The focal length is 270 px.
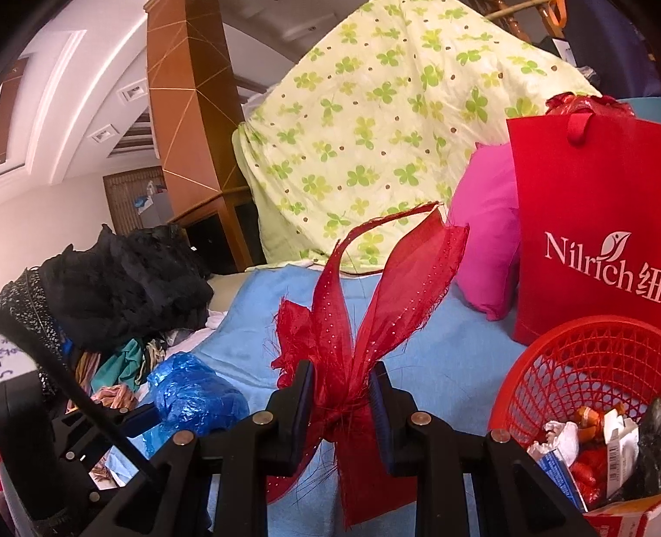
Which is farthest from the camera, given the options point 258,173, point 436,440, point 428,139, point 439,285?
point 258,173

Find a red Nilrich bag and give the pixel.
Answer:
(594, 232)

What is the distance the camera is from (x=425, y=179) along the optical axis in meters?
0.947

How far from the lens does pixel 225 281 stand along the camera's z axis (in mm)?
1069

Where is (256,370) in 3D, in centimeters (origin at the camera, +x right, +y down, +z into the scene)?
(-15.0, 20.1, 49.0)

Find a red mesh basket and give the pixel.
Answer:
(594, 350)

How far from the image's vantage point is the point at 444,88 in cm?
63.3

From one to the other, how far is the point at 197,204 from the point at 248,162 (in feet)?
1.005

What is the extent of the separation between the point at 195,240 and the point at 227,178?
1.196ft

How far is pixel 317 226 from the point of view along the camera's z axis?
104.2cm

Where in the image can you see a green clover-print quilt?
(377,133)

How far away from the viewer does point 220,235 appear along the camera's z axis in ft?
3.901

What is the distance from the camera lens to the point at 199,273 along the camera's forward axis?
1030 mm

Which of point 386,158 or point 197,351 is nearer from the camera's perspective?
point 197,351

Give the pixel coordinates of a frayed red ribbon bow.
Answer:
[368, 294]

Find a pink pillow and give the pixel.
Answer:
[486, 242]

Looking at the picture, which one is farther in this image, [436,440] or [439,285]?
[439,285]

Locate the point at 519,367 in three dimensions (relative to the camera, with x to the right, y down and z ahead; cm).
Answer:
(13.8, 6.8, 14.8)

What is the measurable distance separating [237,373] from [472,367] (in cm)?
44.1

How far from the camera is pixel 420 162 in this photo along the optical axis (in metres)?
0.943

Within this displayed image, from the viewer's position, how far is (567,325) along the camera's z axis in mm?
157

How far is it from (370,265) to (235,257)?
2.143ft
